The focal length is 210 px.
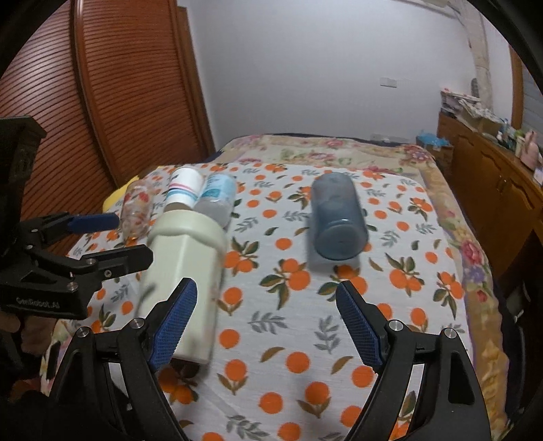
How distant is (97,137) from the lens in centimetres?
61.1

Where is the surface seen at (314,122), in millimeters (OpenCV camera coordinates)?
(451, -1016, 1985)

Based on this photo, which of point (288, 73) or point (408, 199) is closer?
point (408, 199)

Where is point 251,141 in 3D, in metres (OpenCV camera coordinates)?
(-0.137, -0.544, 1.362)

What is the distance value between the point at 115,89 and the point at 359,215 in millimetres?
1077

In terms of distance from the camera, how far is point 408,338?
61 millimetres

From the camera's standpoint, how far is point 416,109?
151.5 cm

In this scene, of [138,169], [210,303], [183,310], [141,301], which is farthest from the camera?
[138,169]

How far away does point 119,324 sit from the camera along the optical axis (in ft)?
0.609

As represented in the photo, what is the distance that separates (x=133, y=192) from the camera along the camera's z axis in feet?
1.045

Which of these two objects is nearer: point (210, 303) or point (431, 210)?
point (210, 303)

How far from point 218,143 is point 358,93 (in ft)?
5.690

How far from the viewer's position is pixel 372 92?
1.588 metres

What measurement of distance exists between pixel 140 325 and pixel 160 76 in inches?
51.01

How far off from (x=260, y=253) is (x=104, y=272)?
0.190m

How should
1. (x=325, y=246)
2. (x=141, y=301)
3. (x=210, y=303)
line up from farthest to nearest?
(x=325, y=246) → (x=210, y=303) → (x=141, y=301)

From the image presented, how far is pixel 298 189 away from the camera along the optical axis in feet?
1.207

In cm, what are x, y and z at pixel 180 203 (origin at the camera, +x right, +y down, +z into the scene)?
(-13.4, -2.6, 29.1)

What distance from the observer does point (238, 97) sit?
1.996m

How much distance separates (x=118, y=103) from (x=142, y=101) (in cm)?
16.2

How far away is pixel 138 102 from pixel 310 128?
66.88 inches

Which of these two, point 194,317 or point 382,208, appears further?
point 382,208

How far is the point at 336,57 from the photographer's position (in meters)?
1.465
